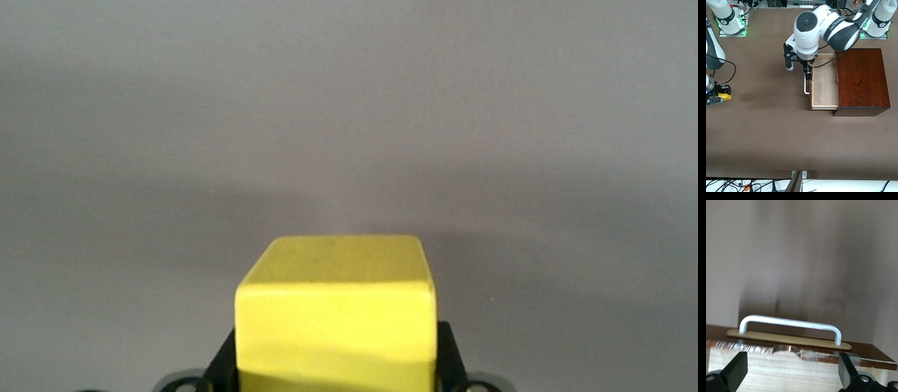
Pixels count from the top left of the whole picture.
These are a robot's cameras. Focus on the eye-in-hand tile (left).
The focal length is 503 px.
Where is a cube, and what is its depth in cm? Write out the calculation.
Pixel: (335, 365)
Opposite edges: (236, 353), (435, 349)
Span in the image = sqrt((435 - 236)^2 + (353 - 349)^2) = 199 px
Physical span ≈ 5.0 cm
Distance = focal length * physical span / span in the image = 503 * 5.0 / 199 = 12.6 cm
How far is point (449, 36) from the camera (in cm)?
24.1
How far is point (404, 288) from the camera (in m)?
0.125
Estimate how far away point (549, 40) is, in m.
0.239
